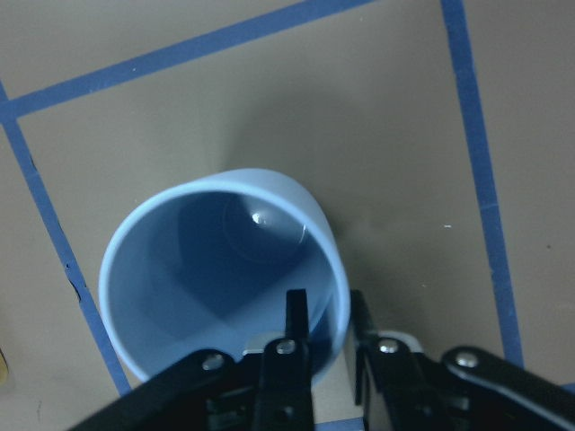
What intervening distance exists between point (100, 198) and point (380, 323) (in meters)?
0.174

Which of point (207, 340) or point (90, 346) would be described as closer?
point (207, 340)

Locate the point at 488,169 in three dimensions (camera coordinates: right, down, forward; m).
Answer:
(0.097, -0.023, 0.211)

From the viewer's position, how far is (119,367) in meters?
0.268

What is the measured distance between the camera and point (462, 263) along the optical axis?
0.226 m

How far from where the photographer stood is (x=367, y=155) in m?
0.215

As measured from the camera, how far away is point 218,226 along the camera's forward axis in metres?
0.225

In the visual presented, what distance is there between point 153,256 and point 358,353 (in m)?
0.090

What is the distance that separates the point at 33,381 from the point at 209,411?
0.241m

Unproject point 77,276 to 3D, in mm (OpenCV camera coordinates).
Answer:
(-130, 37, 252)

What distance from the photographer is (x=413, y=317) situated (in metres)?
0.238

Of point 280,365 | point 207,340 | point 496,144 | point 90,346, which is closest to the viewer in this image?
point 280,365

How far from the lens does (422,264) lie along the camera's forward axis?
229mm

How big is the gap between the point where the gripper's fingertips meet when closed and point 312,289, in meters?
0.030

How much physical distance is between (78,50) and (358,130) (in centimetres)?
14.9

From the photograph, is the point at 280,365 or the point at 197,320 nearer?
the point at 280,365

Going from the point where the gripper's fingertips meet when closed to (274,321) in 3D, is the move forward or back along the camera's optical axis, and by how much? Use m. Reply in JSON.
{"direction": "forward", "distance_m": 0.030}

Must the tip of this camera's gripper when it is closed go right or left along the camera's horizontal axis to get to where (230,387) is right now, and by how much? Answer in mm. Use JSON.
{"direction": "left", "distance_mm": 27}

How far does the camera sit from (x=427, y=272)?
23.0cm

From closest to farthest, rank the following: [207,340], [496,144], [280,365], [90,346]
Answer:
[280,365] < [207,340] < [496,144] < [90,346]

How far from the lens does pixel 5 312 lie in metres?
0.264

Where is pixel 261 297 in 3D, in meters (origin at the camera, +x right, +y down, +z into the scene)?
(-0.016, 0.042, 0.209)

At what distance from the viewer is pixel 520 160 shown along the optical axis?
209 mm

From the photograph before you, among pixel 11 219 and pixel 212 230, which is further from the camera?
pixel 11 219

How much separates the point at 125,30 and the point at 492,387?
21.7cm

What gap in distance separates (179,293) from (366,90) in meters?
0.130

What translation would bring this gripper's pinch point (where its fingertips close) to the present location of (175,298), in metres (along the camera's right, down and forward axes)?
(-0.061, -0.003, 0.017)
